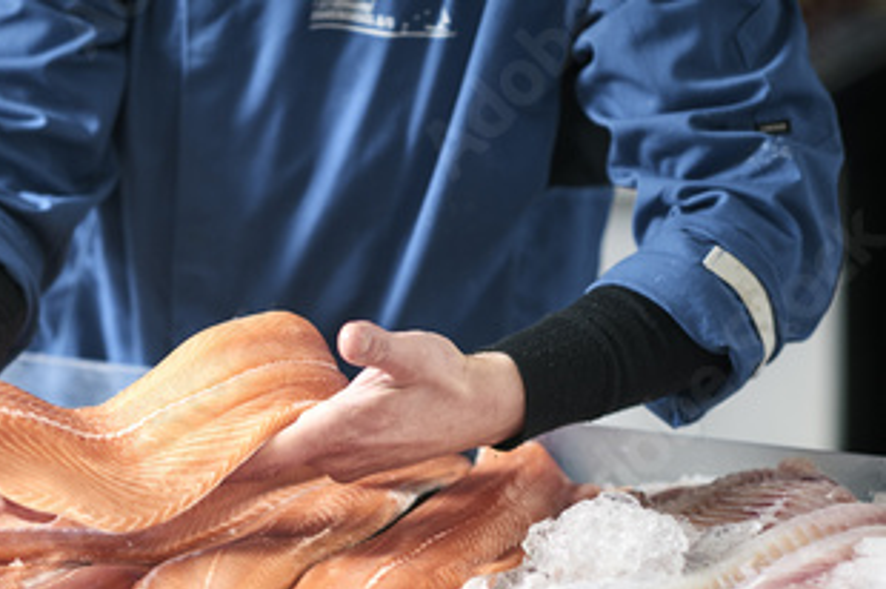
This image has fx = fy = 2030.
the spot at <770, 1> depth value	1.6 meters
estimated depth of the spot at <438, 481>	1.4 meters
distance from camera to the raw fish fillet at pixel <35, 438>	1.3 meters
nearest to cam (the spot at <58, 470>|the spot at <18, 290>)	The spot at <58, 470>
